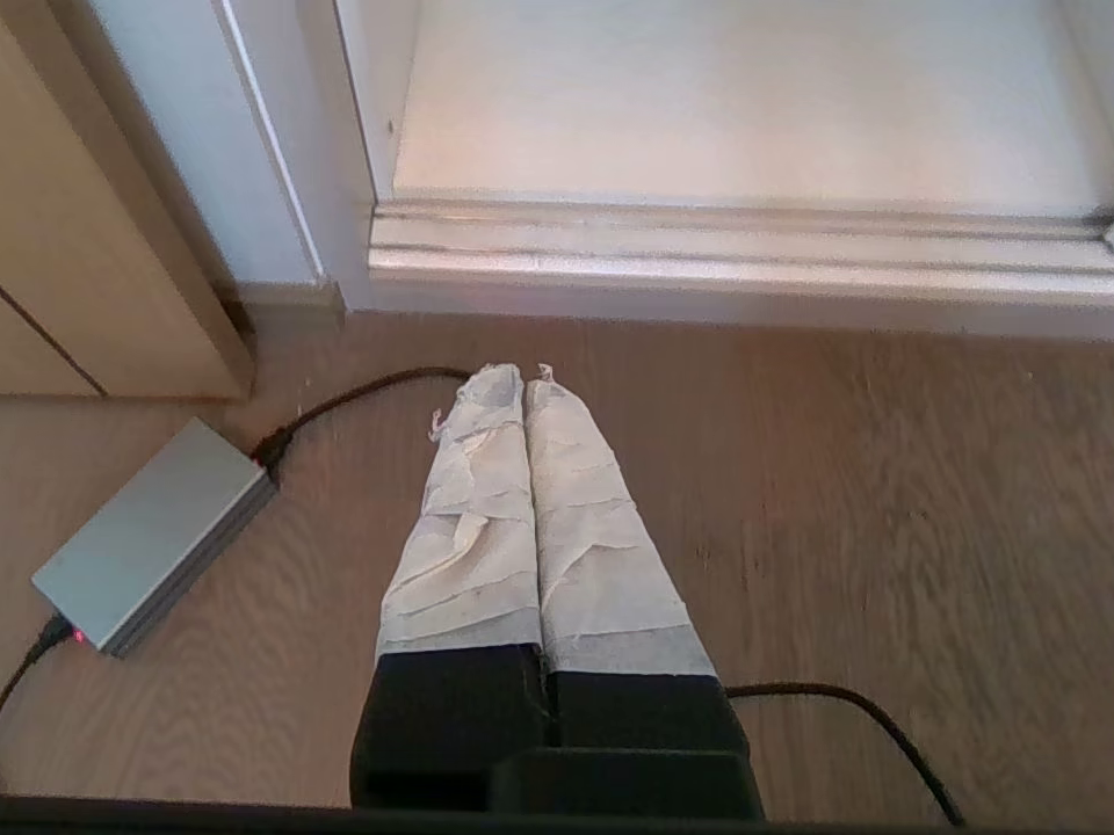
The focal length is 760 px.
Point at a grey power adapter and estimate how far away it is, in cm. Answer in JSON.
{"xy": [131, 560], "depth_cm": 69.1}
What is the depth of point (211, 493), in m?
0.714
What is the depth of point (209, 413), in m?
0.812
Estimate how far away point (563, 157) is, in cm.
83.0
